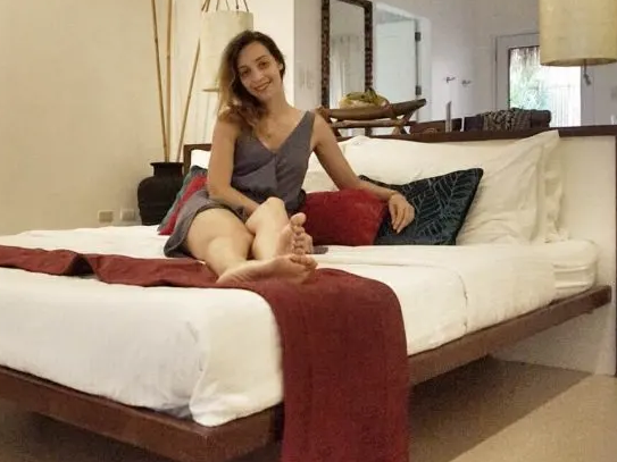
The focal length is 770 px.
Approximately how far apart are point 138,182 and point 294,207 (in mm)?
3260

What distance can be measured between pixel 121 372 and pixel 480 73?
22.1 feet

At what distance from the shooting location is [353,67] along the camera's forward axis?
5779 millimetres

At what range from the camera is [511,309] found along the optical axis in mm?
2244

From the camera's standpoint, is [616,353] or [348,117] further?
[348,117]

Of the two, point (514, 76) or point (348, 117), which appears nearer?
point (348, 117)

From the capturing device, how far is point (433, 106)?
23.3 feet

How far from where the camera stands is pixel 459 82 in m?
7.28

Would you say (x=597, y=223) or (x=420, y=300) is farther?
(x=597, y=223)

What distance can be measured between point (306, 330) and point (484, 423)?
1.05 m

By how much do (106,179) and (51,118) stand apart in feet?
1.95

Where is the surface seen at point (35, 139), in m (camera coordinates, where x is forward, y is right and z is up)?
(4.85, -1.75, 0.59)

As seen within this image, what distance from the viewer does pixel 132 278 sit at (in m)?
1.61

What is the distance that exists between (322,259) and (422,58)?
4.87 m

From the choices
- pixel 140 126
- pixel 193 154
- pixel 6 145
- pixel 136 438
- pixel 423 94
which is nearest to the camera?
pixel 136 438

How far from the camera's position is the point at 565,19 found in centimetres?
310

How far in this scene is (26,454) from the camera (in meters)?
1.90

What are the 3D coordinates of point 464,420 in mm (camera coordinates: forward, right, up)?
(2288, 445, -543)

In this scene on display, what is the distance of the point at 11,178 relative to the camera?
4732mm

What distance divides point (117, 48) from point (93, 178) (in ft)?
3.11

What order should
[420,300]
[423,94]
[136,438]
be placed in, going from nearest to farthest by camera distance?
[136,438] → [420,300] → [423,94]

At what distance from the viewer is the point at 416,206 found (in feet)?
9.02

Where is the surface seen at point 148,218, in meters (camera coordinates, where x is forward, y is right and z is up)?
(5.06, -1.06, 0.08)
